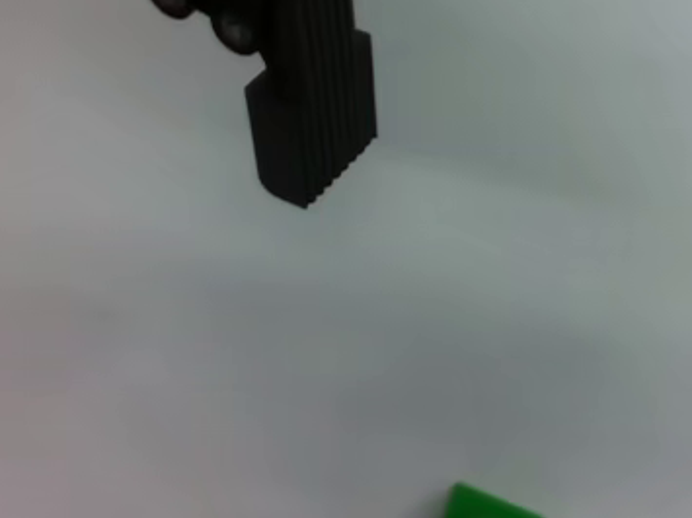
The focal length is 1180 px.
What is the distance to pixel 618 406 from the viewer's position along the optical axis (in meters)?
0.196

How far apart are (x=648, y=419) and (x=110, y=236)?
96 mm

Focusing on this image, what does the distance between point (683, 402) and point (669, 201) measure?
0.112 feet

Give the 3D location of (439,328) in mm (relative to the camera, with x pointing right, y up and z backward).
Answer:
(16, -12, -201)

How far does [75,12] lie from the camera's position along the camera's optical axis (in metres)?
0.216

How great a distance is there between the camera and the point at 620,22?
20.9 centimetres

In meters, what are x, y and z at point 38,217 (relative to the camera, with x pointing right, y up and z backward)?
(-0.053, 0.007, -0.209)

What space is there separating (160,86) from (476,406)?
79 millimetres

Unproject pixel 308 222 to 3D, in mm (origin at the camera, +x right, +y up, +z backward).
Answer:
(-6, 6, -206)

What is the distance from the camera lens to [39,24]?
0.708 ft

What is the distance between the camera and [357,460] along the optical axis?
0.648 feet

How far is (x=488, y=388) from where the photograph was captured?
19.8cm

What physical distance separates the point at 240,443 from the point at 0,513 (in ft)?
0.129

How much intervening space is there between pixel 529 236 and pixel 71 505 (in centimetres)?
8.7

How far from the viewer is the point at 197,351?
0.202 metres

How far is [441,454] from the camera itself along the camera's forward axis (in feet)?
0.645

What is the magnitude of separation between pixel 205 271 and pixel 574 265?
0.063m

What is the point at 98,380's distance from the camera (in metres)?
0.203
